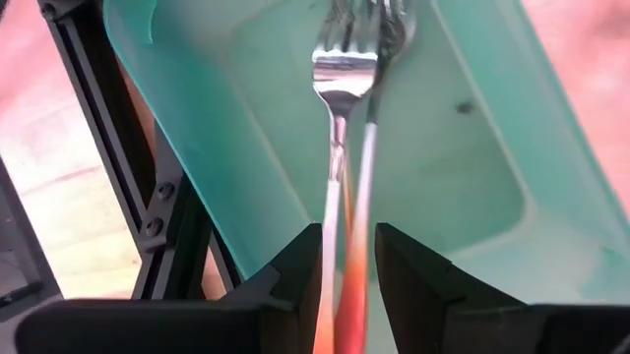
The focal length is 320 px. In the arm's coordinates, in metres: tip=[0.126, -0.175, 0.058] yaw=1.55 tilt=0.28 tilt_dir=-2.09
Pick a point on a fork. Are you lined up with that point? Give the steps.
Fork: pixel (348, 80)
Going straight down, the gripper lands at: (368, 187)
Gap right in the image ~ -0.005 m
Gap up in the image ~ 0.055 m
Image right, in the arm's axes = (cos(yaw), sin(yaw)) = (cos(1.55), sin(1.55)) = (0.021, 1.000)
Image up, in the arm's axes = (-sin(yaw), cos(yaw)) = (-1.000, 0.021)
Move = gap right * image right + gap up * image up = -0.005 * (0.021, 1.000) + 0.055 * (-1.000, 0.021) = (-0.055, -0.004) m
New position = tip + move = (0.126, -0.175) + (-0.055, -0.004) = (0.071, -0.179) m
Distance to move = sqrt((-0.055)**2 + (-0.004)**2) = 0.055 m
Lined up (within 0.02 m)? 0.055 >= 0.02, so no
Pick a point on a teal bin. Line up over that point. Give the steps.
Teal bin: pixel (493, 190)
Going straight down, the gripper lands at: (368, 187)
Gap right in the image ~ 0.064 m
Gap up in the image ~ 0.002 m
Image right, in the arm's axes = (cos(yaw), sin(yaw)) = (cos(1.55), sin(1.55)) = (0.021, 1.000)
Image up, in the arm's axes = (-sin(yaw), cos(yaw)) = (-1.000, 0.021)
Move = gap right * image right + gap up * image up = 0.064 * (0.021, 1.000) + 0.002 * (-1.000, 0.021) = (-0.001, 0.064) m
New position = tip + move = (0.126, -0.175) + (-0.001, 0.064) = (0.125, -0.111) m
Distance to move = sqrt((-0.001)**2 + 0.064**2) = 0.064 m
Lined up before moving (within 0.02 m)? 0.064 >= 0.02, so no
